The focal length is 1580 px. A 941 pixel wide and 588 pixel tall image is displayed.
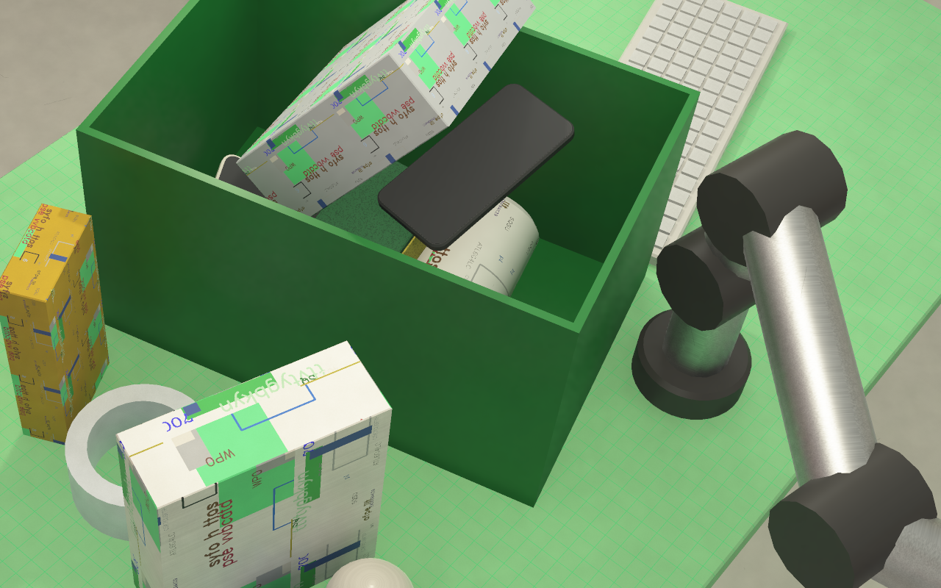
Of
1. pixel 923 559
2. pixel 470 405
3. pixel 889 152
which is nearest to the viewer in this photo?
pixel 923 559

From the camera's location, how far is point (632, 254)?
1177 mm

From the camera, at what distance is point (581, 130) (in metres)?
1.262

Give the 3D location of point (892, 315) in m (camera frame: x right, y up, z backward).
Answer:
(0.365, -0.019, -1.364)

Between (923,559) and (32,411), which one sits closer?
(923,559)

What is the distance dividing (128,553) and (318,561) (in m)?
0.143

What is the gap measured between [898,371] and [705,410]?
1200 mm

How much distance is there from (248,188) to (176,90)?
97mm

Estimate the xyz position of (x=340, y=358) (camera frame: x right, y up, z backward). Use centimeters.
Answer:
(-8.5, -4.2, -103.3)

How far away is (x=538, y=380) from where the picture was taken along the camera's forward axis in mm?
1088

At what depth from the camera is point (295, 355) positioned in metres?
1.189

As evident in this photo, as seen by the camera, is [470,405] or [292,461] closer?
[292,461]

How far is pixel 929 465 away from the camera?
2265mm

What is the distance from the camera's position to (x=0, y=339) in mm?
1250

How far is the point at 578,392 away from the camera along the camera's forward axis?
3.904 ft

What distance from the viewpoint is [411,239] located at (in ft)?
3.833

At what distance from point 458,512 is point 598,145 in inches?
12.39
